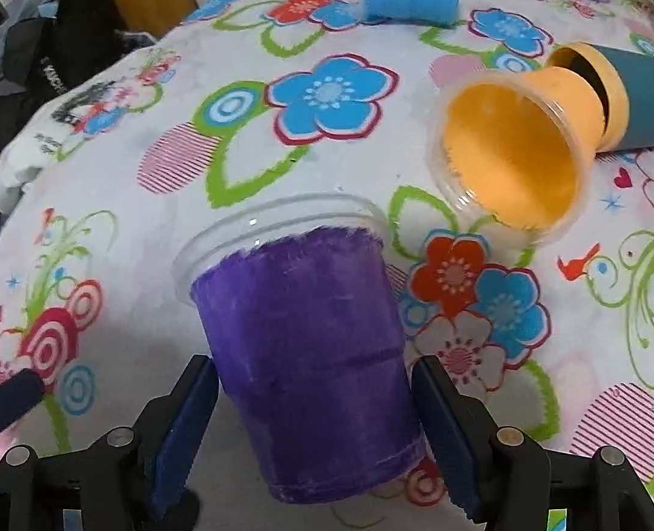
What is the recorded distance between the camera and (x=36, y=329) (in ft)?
0.58

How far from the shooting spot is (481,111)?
148mm

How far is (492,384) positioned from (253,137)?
0.609ft

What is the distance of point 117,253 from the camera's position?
0.626ft

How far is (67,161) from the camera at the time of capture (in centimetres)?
24.1

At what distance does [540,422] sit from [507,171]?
4.66 inches

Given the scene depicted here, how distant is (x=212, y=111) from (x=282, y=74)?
0.06m

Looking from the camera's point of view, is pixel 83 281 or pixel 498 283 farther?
pixel 83 281

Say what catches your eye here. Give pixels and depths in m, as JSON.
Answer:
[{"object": "purple cup", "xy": [310, 362], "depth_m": 0.091}]

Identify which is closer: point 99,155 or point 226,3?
point 99,155

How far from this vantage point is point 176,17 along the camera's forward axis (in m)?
0.67

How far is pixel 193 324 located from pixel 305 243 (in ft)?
0.32

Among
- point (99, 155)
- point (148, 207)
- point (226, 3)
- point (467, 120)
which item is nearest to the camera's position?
point (467, 120)

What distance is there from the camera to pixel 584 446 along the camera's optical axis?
4.58 inches

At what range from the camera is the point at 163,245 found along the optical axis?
0.617ft

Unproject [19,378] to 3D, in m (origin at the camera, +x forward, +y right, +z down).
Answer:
(0.121, -0.140, 0.052)

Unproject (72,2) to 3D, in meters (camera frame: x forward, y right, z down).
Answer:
(0.517, -0.550, -0.583)

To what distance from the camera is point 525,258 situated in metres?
0.16
